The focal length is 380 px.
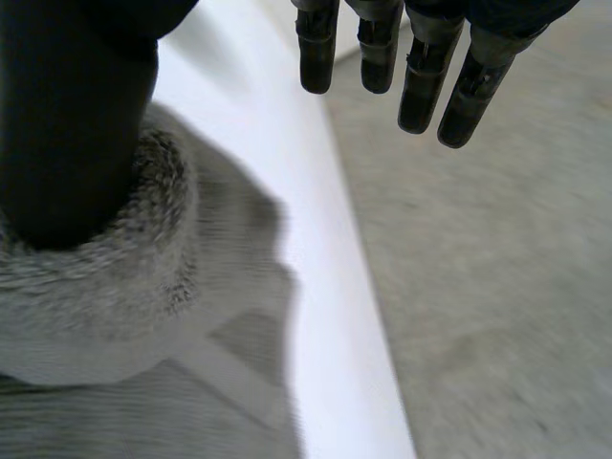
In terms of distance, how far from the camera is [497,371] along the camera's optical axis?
506 mm

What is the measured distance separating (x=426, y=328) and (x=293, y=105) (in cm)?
41.4

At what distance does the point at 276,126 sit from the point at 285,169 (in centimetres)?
7.5

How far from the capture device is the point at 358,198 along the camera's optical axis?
68.0 cm

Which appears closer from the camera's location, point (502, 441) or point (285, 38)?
point (502, 441)

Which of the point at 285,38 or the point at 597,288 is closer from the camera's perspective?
the point at 597,288

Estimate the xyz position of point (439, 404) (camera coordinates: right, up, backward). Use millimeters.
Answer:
(193, -252, -528)

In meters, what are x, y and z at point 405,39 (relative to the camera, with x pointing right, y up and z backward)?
(0.200, 0.362, -0.726)

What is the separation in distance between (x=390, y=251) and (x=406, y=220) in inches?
2.27

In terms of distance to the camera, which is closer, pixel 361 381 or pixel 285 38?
pixel 361 381

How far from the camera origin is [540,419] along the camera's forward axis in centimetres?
47.0

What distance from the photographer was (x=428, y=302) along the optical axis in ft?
1.88

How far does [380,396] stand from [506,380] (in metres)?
0.17

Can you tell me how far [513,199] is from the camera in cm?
55.6

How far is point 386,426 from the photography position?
46.8 centimetres

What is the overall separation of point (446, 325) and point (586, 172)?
0.29 meters

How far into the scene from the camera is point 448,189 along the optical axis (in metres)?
0.61

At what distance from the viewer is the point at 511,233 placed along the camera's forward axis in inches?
21.47

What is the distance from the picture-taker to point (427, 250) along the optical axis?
59.6 centimetres

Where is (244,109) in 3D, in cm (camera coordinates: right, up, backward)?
(-7.4, 14.9, -48.0)

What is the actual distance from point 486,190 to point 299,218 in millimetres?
304
